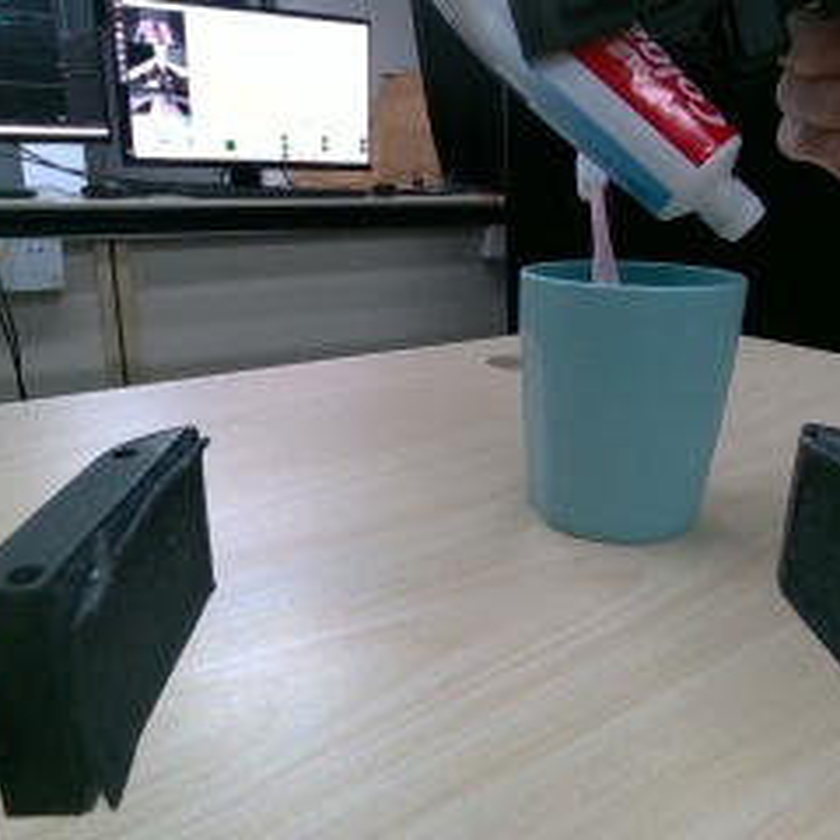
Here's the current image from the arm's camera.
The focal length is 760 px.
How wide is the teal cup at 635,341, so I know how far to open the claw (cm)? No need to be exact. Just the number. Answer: 7
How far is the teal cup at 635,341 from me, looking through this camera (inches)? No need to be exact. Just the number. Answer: 10
